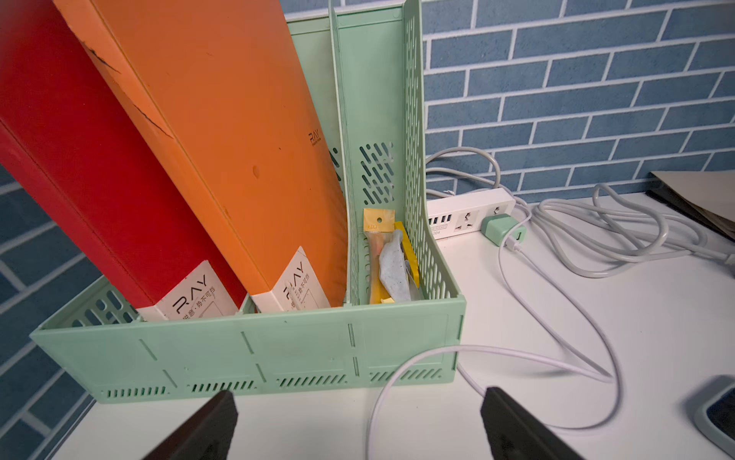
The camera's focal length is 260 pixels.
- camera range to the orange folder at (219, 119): 170 millimetres
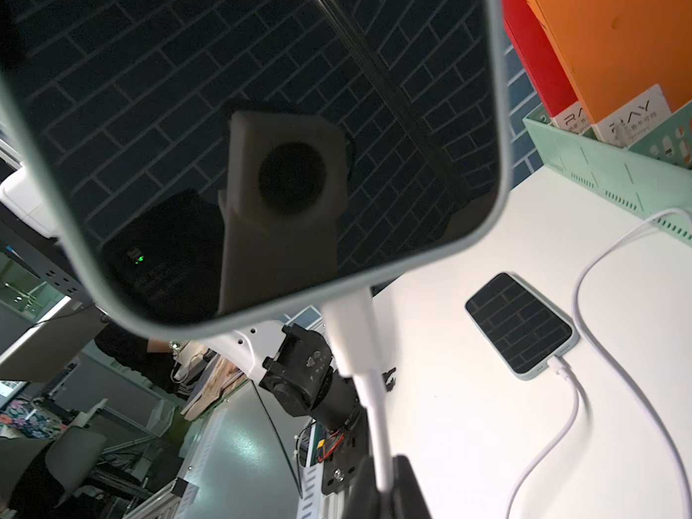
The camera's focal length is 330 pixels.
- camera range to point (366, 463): 85 millimetres
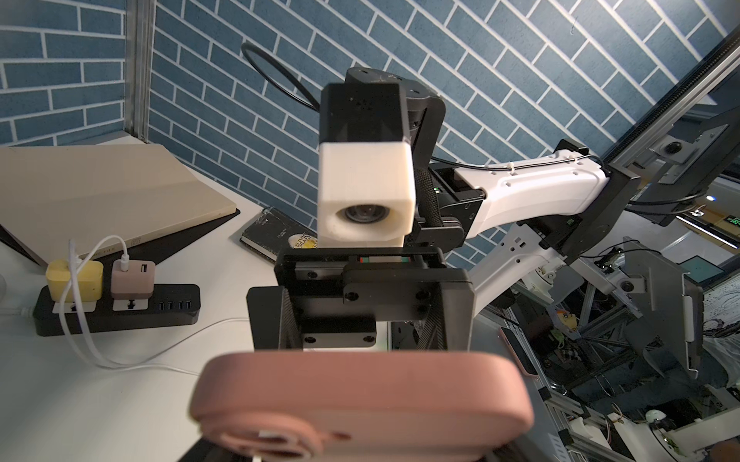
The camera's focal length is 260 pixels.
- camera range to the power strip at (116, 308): 319 millimetres
